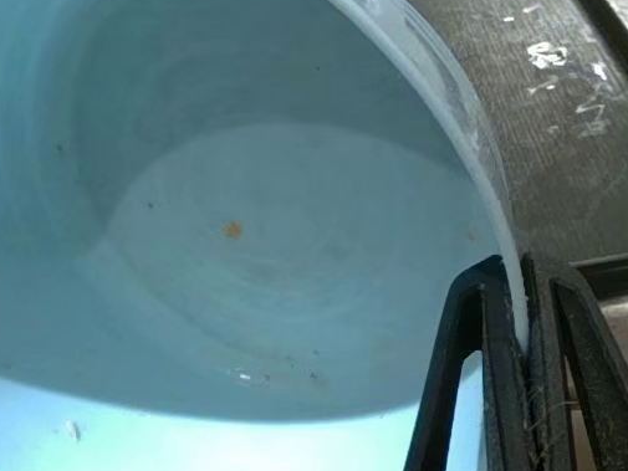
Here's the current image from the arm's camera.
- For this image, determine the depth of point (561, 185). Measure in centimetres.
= 30.3
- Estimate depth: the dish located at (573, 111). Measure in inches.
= 13.5
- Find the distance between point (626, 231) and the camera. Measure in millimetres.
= 276
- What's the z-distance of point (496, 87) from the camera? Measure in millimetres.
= 368
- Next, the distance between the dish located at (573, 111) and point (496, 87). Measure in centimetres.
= 4.1
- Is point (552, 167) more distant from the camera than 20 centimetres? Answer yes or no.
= Yes.
